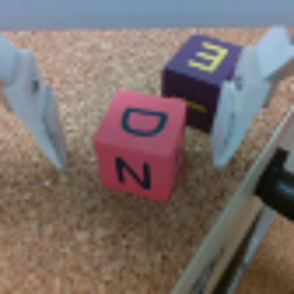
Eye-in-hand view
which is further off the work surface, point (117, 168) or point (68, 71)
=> The one that's higher is point (117, 168).
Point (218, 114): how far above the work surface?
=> Measured up from the work surface, point (218, 114) is at 3 cm.
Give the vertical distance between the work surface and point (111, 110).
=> Measured up from the work surface, point (111, 110) is at 4 cm.
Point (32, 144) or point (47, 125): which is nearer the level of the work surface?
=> The one that's lower is point (32, 144).
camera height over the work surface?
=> The lens's height over the work surface is 15 cm.
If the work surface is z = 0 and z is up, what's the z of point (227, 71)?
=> Point (227, 71) is 4 cm above the work surface.
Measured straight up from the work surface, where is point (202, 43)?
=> Relative to the work surface, the height of point (202, 43) is 4 cm.
